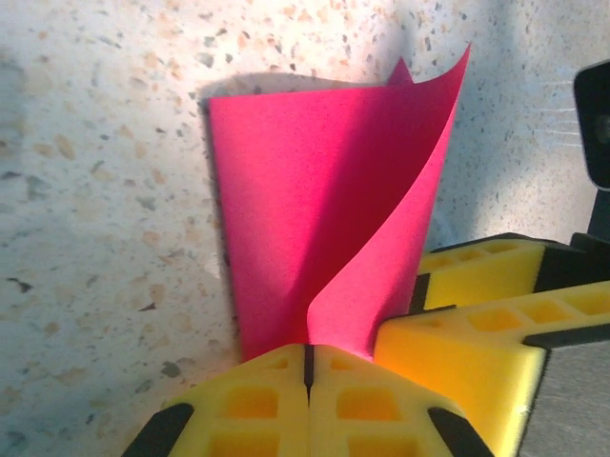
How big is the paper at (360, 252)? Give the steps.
Real size ~ 6.8 cm
Opposite edges: (339, 89), (372, 342)
Size in the image = sqrt((372 - 339)**2 + (342 - 89)**2) = 255 px
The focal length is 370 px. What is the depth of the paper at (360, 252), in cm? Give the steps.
Distance = focal length * real size / size in the image = 370 * 6.8 / 255 = 9.9 cm
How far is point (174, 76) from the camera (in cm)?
6.7
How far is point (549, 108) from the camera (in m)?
0.242
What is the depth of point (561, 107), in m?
0.265
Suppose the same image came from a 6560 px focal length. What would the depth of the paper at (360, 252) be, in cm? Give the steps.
Distance = focal length * real size / size in the image = 6560 * 6.8 / 255 = 174.9 cm
